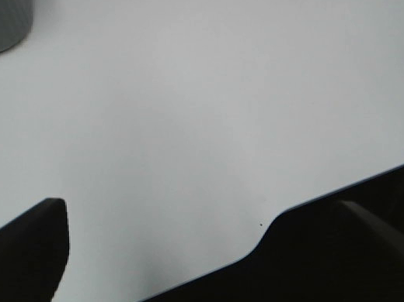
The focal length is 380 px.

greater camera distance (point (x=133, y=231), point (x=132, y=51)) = point (x=132, y=51)
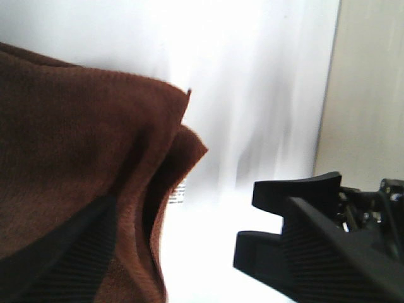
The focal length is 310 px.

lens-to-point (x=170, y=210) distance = 0.239 metres
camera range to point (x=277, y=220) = 0.359 metres
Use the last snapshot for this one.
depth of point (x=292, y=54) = 0.333 metres
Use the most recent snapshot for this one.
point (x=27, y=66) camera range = 0.147 metres
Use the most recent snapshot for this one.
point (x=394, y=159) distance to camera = 0.337 metres
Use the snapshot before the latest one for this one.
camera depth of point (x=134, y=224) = 0.341 metres
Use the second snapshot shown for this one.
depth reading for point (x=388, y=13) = 0.355 metres
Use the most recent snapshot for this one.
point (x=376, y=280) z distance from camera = 0.068 metres
